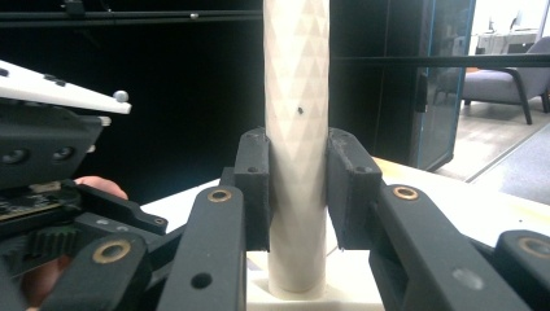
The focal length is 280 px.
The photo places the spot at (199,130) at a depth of 89.2 cm.
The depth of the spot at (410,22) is 126.5 cm.
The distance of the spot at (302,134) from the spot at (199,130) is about 83.6 cm.
